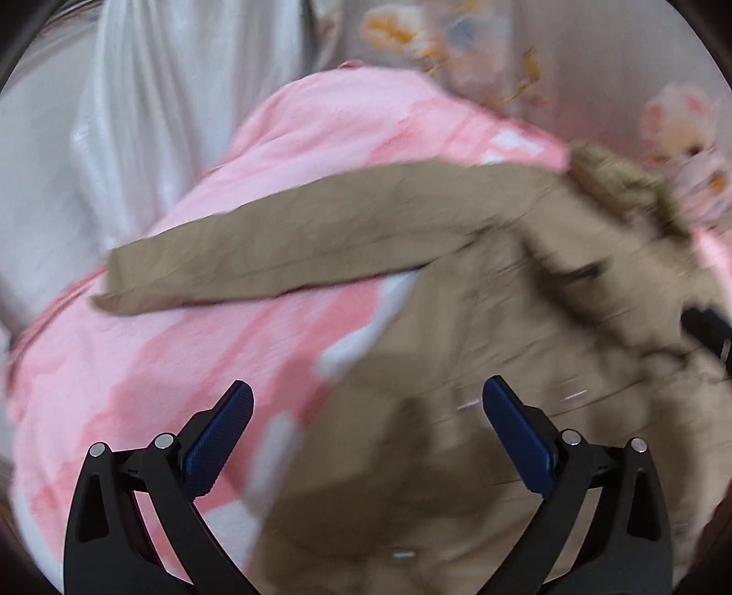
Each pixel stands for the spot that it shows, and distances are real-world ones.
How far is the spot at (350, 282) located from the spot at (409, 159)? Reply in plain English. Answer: The spot at (350, 282) and the spot at (409, 159) sit about 221 mm from each other.
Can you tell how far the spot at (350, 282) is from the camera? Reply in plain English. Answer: The spot at (350, 282) sits 239 mm from the camera.
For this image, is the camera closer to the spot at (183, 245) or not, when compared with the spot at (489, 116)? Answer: yep
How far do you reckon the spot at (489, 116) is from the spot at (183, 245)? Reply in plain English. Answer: As the crow flies, the spot at (489, 116) to the spot at (183, 245) is 560 mm.
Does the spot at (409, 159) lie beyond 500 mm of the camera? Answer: nope
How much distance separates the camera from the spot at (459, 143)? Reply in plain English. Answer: The depth of the spot at (459, 143) is 370 mm.
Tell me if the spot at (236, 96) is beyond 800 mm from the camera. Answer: nope
